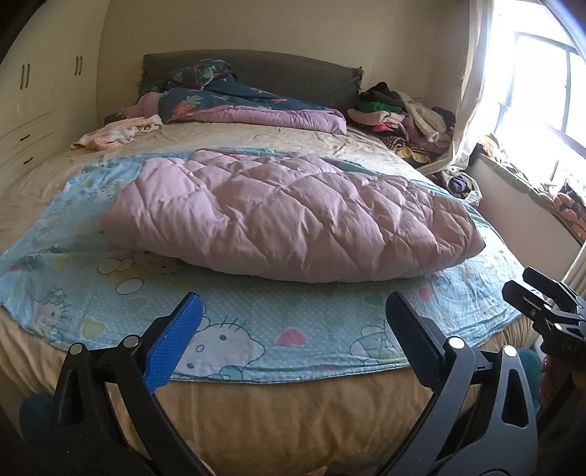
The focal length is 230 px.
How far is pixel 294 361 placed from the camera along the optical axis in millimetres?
198

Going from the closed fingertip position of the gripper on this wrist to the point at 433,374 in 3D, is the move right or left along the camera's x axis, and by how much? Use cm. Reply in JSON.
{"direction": "right", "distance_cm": 5.0}

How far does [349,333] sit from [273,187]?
0.191 metres

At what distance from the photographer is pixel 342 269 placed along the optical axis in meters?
0.246

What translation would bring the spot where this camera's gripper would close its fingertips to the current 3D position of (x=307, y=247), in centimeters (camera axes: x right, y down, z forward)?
(1.5, -2.0, 10.2)

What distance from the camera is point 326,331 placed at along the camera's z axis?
23.0 centimetres

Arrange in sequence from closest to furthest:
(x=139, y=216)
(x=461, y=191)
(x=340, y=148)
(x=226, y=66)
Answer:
(x=139, y=216) → (x=340, y=148) → (x=226, y=66) → (x=461, y=191)

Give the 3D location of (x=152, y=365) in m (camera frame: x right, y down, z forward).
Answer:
(-0.048, 0.045, 0.056)

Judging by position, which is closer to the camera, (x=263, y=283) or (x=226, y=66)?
(x=263, y=283)

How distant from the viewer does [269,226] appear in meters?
0.222

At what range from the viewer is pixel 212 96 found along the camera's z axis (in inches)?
45.03

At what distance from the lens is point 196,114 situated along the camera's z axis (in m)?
1.108

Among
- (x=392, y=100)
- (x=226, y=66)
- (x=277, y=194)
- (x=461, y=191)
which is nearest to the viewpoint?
(x=277, y=194)

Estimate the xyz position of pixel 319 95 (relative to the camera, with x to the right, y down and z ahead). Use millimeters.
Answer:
(255, -1293, 1819)

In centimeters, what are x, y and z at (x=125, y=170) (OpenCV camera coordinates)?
(-44.9, -17.0, 46.5)

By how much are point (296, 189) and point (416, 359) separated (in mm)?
221

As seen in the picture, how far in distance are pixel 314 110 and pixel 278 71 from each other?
790 millimetres

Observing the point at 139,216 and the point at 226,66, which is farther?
the point at 226,66

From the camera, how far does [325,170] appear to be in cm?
37.9

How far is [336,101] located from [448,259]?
2065 millimetres

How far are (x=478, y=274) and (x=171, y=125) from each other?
151.4 cm

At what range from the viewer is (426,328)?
72 millimetres

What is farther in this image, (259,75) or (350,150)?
(259,75)

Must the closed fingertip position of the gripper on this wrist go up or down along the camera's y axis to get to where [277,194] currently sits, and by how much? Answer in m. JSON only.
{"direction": "up", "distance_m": 0.078}

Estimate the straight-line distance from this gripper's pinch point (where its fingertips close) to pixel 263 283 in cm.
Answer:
14.3

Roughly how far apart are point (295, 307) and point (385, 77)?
2703 mm

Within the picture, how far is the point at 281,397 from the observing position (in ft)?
0.551
